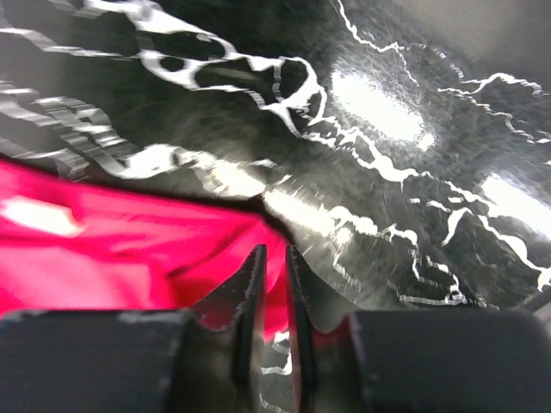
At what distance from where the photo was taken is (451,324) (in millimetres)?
34

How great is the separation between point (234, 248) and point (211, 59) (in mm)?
93

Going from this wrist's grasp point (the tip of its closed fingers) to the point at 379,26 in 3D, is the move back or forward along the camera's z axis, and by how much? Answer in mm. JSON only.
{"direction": "back", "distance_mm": 19}

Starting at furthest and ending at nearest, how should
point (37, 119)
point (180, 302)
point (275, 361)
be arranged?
point (275, 361) → point (180, 302) → point (37, 119)

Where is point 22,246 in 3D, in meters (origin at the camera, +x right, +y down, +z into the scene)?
(-0.141, 0.020, 0.183)

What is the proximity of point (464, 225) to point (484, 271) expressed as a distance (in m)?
0.038

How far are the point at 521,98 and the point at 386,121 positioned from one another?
57 mm

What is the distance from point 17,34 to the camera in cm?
13.6

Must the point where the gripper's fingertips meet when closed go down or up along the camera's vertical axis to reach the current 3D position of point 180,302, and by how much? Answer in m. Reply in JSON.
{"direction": "down", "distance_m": 0.034}

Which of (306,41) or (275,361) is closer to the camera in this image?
(306,41)

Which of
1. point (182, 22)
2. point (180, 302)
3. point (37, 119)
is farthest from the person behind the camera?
point (180, 302)

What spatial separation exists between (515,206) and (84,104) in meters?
0.215

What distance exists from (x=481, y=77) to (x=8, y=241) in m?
0.248

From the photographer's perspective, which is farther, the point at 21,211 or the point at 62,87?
the point at 21,211

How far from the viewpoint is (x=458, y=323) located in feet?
0.110

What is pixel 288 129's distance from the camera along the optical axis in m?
0.154

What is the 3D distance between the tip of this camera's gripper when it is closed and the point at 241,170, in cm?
4.5

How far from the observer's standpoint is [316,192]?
171 mm

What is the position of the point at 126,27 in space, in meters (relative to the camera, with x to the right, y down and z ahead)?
(-0.061, -0.073, 0.133)

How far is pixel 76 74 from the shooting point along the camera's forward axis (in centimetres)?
14.3

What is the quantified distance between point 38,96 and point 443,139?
0.604 ft

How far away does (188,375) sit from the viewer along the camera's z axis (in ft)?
0.133

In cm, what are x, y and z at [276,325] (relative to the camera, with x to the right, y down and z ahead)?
(-0.1, 6.3, 18.4)

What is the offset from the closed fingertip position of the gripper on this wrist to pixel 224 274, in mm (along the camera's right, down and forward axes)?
(-29, 17, 40)

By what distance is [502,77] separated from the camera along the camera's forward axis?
0.456 ft

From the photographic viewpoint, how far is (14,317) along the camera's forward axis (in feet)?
0.114

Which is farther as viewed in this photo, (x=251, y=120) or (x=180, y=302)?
(x=180, y=302)
